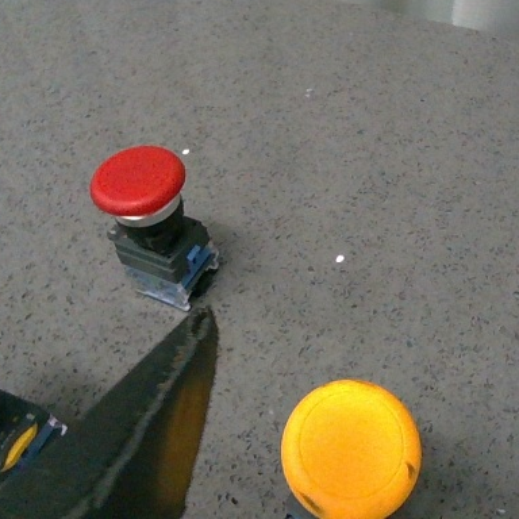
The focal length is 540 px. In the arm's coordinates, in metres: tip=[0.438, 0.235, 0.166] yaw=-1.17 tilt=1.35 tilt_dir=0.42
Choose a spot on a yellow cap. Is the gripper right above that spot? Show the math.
Yellow cap: pixel (350, 450)
Going straight down, the gripper lands at: (362, 459)
Offset right in the picture ~ -0.003 m
Offset up in the picture ~ 0.002 m
Picture right, in the arm's axes = (cos(yaw), sin(yaw)) = (cos(-1.17), sin(-1.17)) = (0.390, -0.921)
Picture up, in the arm's axes = (-sin(yaw), cos(yaw)) = (0.921, 0.390)
Move = offset right * picture right + offset up * picture up = -0.003 * (0.390, -0.921) + 0.002 * (0.921, 0.390) = (0.001, 0.004) m
New position = tip + move = (0.438, 0.235) + (0.001, 0.004) = (0.439, 0.239) m
Length of the move = sqrt(0.001**2 + 0.004**2) = 0.004 m
Lined up (within 0.02 m)? 0.004 < 0.02, so yes
